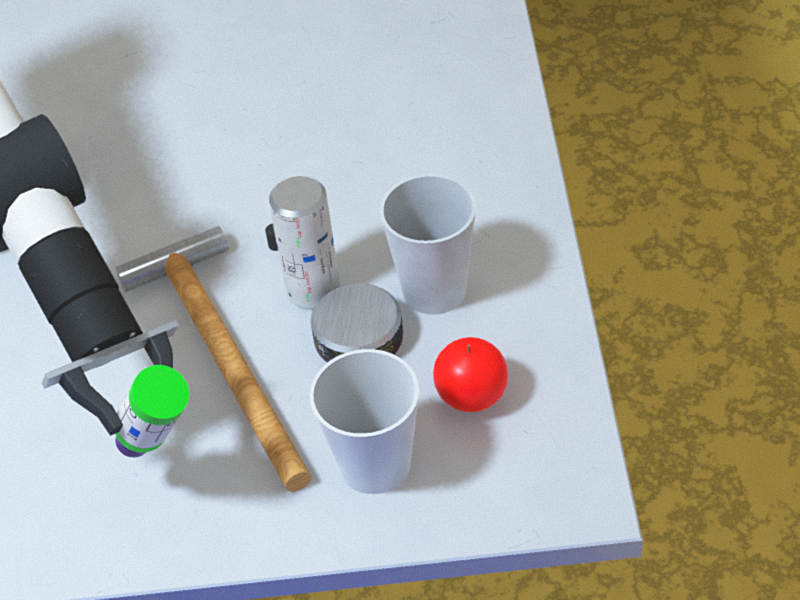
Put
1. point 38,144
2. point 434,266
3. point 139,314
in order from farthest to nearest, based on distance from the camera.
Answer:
point 139,314 → point 434,266 → point 38,144

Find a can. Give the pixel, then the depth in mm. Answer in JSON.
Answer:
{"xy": [304, 239], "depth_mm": 1416}

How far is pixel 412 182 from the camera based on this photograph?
1.44m

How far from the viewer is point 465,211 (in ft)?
4.72

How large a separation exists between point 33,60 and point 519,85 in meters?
0.56

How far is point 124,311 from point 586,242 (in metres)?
1.40

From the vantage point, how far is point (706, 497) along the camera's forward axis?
2.23m

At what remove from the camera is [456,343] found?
4.520 feet

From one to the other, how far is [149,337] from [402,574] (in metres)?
0.29

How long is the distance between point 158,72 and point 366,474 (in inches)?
24.91

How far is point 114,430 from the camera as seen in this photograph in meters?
1.26

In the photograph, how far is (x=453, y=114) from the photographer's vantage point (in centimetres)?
166.0

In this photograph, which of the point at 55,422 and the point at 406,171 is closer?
the point at 55,422

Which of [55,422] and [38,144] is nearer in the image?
[38,144]

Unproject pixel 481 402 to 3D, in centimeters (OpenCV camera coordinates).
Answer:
(7.2, 9.0, 136.5)

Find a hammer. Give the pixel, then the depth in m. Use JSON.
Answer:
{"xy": [219, 342], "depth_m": 1.440}

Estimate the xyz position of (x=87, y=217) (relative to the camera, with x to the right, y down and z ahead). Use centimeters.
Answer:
(-32.2, -8.5, 159.6)

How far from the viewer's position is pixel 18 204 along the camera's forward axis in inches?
50.72

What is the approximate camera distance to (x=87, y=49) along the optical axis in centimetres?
177.5
